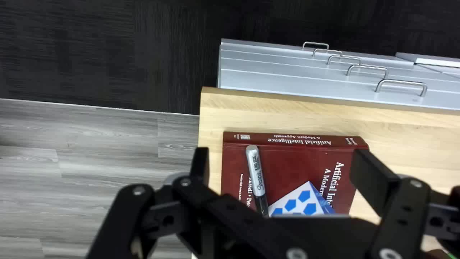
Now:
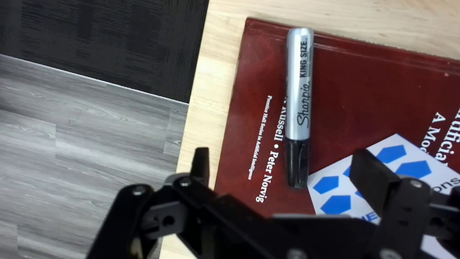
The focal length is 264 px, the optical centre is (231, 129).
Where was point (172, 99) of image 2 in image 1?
[157, 111]
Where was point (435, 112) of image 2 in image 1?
[325, 169]
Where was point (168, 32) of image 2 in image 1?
[142, 55]
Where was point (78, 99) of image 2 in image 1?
[72, 125]
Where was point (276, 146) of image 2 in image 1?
[249, 195]
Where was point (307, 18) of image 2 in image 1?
[255, 126]
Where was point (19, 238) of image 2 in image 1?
[45, 249]
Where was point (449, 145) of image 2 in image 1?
[335, 181]
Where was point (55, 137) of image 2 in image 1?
[58, 160]
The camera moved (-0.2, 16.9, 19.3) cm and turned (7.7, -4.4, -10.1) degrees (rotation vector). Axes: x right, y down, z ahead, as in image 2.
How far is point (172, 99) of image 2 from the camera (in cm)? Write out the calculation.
Match in image 1: (157, 111)
Lens distortion: small
Corrected for the turn = (157, 111) rotated by (-7.7, 4.4, 10.1) degrees = (180, 136)
Parallax in y = 136 - 99 = 37 px
Pixels from centre = 136 - 129 = 7 px
Depth = (focal length × move down - pixels from centre × move ahead) / parallax = (264 × 16.9 - 7 × 19.3) / 37 = (4461.6 - 135.1) / 37 = 4326.5 / 37 = 116.9 cm
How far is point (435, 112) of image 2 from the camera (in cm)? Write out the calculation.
Match in image 1: (325, 169)
Lens distortion: small
Corrected for the turn = (325, 169) rotated by (-7.7, 4.4, 10.1) degrees = (340, 227)
Parallax in y = 227 - 112 = 115 px
Pixels from centre = 227 - 129 = 98 px
Depth = (focal length × move down - pixels from centre × move ahead) / parallax = (264 × 16.9 - 98 × 19.3) / 115 = (4461.6 - 1891.4) / 115 = 2570.2 / 115 = 22.3 cm
